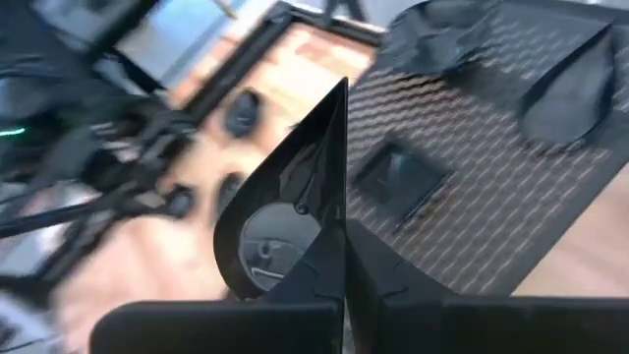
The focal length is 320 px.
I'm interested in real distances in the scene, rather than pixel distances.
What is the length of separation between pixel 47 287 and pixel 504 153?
0.772m

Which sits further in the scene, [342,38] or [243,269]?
[342,38]

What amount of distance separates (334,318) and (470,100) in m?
0.272

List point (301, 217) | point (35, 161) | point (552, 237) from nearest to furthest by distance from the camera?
point (301, 217), point (552, 237), point (35, 161)

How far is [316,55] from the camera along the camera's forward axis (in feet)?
1.876

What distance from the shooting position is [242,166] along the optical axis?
0.532m

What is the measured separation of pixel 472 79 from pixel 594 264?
207 mm

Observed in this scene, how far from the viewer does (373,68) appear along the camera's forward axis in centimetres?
32.0

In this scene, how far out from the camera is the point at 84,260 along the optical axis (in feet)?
1.992

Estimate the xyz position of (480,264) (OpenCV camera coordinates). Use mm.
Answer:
(110, 56, 207)

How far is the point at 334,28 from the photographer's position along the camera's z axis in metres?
0.567

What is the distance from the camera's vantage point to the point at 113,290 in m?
0.539

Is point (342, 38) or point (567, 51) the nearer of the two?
point (567, 51)

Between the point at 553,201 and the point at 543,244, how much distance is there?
0.095ft

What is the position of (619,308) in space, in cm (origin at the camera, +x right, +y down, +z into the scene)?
(3.4, 1.4, 3.5)

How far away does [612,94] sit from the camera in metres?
0.218

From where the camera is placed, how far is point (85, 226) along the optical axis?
62.8 centimetres

